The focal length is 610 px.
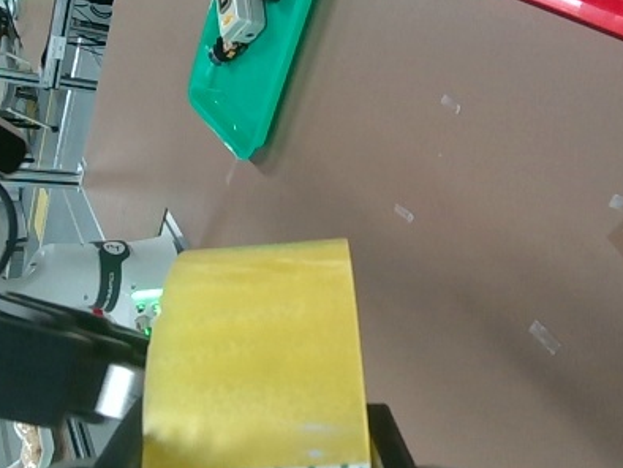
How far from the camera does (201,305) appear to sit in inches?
5.78

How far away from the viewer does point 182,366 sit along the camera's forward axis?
0.446ft

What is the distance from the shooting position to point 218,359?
0.14 m

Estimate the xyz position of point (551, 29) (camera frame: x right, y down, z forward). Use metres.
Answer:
(0.209, -0.179, 0.526)

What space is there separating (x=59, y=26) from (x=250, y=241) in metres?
1.54

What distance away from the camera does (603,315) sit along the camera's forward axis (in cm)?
49.0

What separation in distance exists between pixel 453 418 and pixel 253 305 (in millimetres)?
521

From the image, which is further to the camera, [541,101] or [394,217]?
[394,217]

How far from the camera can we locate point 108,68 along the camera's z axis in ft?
5.02

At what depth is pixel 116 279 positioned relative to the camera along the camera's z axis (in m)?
1.06

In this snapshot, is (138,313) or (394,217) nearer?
(394,217)

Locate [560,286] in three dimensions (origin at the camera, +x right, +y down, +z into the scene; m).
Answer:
(0.211, 0.045, 0.519)

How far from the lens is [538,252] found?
0.54 meters

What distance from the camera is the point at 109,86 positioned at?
151.4 cm

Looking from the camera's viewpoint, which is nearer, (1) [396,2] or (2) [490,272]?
(2) [490,272]

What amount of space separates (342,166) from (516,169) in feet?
0.84

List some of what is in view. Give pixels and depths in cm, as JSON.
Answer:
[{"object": "tape", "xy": [250, 348], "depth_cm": 13.6}]

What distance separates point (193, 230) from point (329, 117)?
0.42 meters
